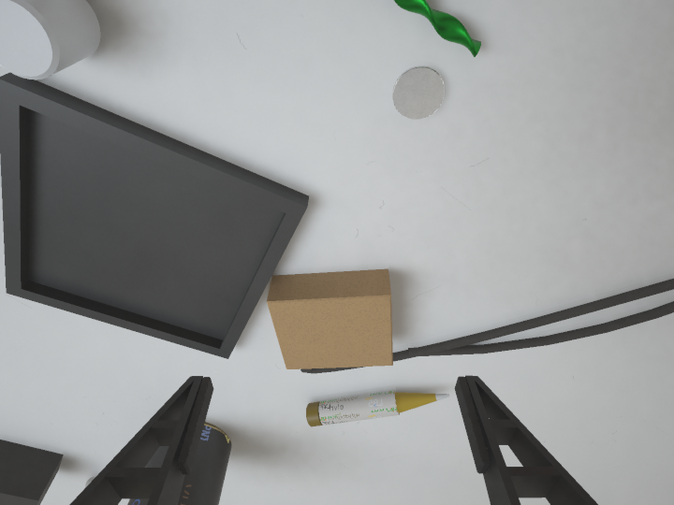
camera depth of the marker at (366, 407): 29.9 centimeters.
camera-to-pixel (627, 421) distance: 32.7 centimeters.
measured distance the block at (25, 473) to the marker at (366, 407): 31.8 centimeters.
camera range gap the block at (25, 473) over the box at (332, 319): 13.9 centimeters.
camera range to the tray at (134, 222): 21.3 centimeters.
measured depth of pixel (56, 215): 21.2 centimeters.
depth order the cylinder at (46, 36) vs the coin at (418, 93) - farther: The coin.
